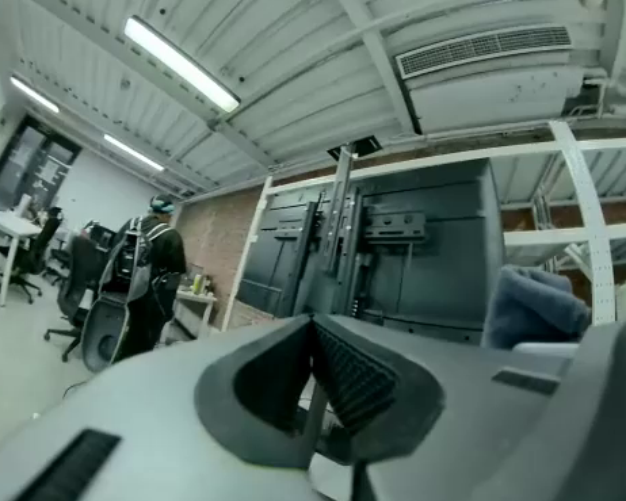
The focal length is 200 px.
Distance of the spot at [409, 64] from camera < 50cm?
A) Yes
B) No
B
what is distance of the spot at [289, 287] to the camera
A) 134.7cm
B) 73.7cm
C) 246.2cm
B
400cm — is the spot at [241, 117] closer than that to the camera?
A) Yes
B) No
A
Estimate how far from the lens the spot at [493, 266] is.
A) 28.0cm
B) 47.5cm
B
